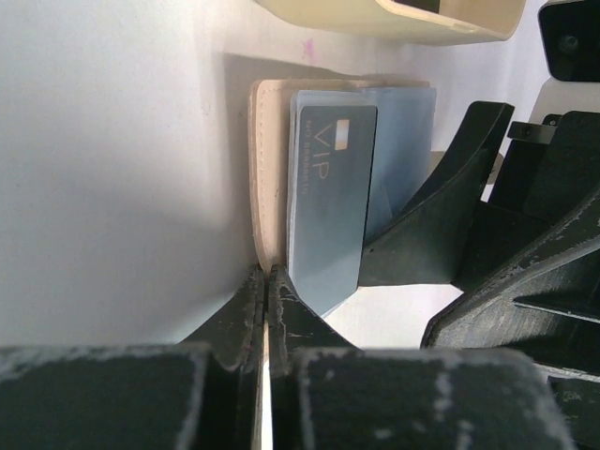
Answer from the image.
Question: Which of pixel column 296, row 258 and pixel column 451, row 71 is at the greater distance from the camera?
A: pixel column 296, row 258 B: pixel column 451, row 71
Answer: B

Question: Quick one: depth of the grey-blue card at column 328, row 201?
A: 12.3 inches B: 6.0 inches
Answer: B

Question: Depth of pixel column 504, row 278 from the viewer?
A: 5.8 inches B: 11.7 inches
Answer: A

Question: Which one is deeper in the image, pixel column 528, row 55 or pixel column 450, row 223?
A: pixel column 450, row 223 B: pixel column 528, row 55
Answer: B

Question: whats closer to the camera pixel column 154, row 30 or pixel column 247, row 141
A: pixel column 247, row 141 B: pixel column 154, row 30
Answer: B

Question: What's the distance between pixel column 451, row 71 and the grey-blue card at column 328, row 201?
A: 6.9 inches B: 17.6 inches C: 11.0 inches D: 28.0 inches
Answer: A

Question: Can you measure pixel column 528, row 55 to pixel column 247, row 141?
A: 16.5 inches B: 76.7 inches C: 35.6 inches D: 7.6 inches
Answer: A

